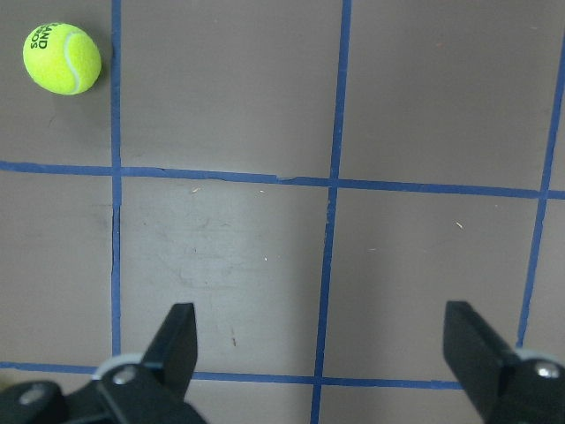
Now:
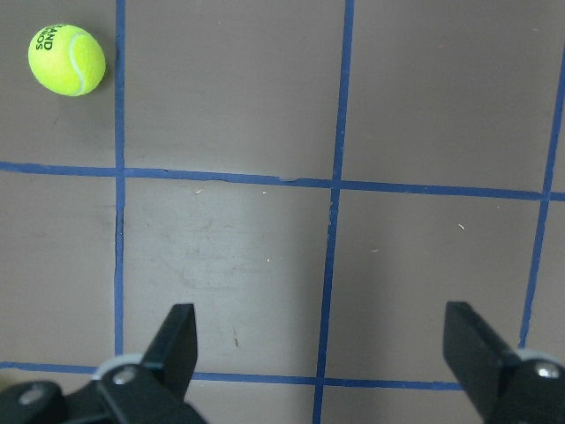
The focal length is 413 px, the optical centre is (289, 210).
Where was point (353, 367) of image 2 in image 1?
[351, 366]
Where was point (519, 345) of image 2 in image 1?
[517, 344]
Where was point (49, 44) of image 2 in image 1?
[44, 43]
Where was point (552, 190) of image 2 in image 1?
[550, 188]
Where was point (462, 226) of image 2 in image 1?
[460, 225]
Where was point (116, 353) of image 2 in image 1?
[114, 353]
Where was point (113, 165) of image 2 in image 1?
[109, 164]
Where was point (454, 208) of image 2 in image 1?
[452, 206]
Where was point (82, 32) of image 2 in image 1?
[77, 31]
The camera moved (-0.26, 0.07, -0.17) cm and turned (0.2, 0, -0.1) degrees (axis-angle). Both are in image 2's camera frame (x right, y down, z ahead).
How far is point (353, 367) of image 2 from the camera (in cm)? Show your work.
In image 1: (351, 366)
Lens distortion: small
With the camera's turn undone = (351, 366) rotated by (-0.2, 0, 0.1) degrees = (351, 368)
Shift in x = 351 - 353 = -2 px, too small to triangulate
Depth by eye ≈ 49.2 cm
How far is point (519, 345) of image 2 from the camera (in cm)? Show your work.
In image 1: (517, 344)
Lens distortion: small
With the camera's turn undone = (517, 344) rotated by (-0.2, 0, 0.1) degrees = (517, 346)
Shift in x = 517 - 519 = -2 px, too small to triangulate
Depth by eye ≈ 49.3 cm
